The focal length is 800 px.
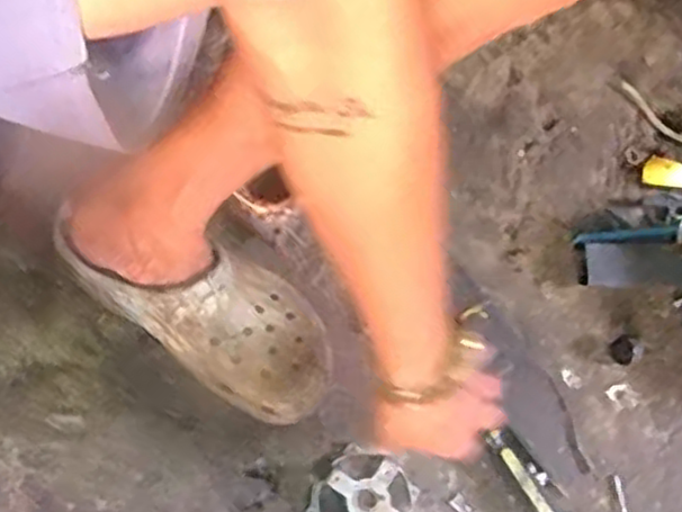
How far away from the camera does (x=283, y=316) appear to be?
2.190 feet

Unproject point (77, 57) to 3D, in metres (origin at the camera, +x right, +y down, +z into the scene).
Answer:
(-0.162, -0.121, 0.489)

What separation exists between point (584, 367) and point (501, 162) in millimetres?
209

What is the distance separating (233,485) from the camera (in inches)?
26.04

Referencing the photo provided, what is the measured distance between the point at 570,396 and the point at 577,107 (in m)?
0.291

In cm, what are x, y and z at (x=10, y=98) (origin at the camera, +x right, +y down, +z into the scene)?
(-21.2, -10.0, 50.8)

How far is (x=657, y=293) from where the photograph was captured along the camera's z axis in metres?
0.764

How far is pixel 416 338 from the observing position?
464mm

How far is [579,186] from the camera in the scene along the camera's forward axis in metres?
0.791

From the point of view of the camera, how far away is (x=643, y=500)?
70.6 centimetres

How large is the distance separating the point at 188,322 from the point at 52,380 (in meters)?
0.141

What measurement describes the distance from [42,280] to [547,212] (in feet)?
1.548

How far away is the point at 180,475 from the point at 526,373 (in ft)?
1.020

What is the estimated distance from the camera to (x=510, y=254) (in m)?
0.767

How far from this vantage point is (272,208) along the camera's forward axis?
0.692 m

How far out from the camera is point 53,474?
649mm

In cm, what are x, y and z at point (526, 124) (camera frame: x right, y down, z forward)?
(18.2, -12.9, 80.3)

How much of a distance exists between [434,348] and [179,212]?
8.84 inches
